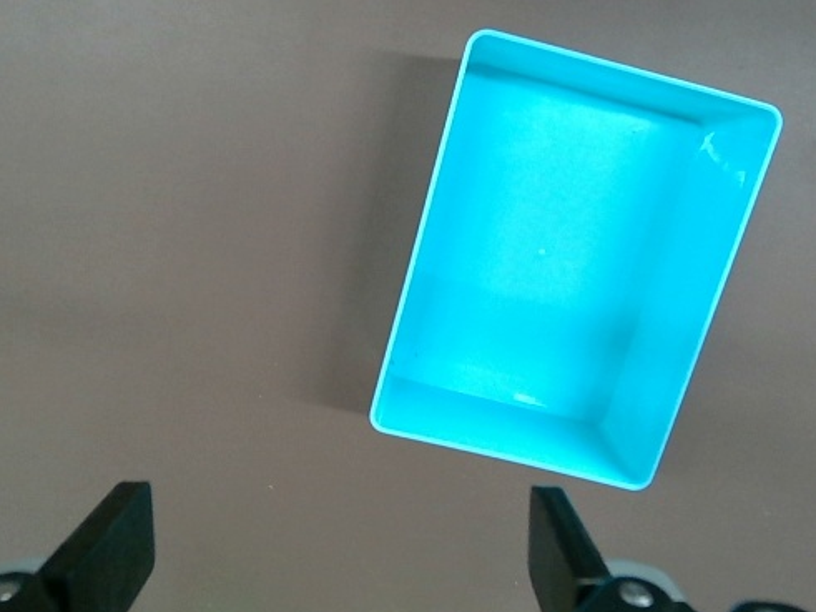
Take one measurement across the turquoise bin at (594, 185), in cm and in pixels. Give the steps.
Physical size ≈ 25.0 cm
Edges: (420, 226), (716, 304)
Apparent size = sqrt((716 - 420)^2 + (304 - 226)^2) = 306 px
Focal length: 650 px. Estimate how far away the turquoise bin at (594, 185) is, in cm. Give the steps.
Depth = focal length * physical size / apparent size = 650 * 25.0 / 306 = 53.1 cm
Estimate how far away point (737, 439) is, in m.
0.63
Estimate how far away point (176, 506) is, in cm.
64.9
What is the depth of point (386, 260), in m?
0.59
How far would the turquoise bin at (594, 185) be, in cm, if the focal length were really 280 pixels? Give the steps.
Depth = focal length * physical size / apparent size = 280 * 25.0 / 306 = 22.9 cm
